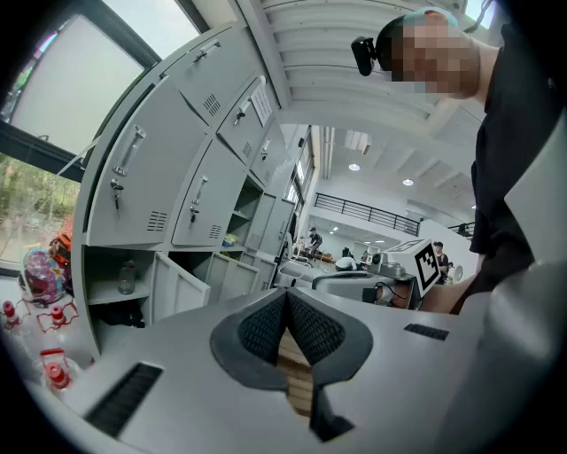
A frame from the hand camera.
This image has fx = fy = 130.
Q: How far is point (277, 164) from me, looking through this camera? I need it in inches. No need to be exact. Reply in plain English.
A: Measured from the camera, point (277, 164) is 41 in away.
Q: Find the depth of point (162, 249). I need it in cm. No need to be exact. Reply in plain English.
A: Relative to the camera, point (162, 249) sits at a depth of 37 cm.
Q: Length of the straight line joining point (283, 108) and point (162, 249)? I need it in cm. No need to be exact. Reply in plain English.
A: The Euclidean distance from point (283, 108) to point (162, 249) measures 222 cm.
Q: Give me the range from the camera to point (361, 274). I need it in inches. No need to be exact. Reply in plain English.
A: The estimated depth of point (361, 274) from the camera is 8 in.
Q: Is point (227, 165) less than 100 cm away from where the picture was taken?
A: yes
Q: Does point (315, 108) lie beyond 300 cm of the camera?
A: no
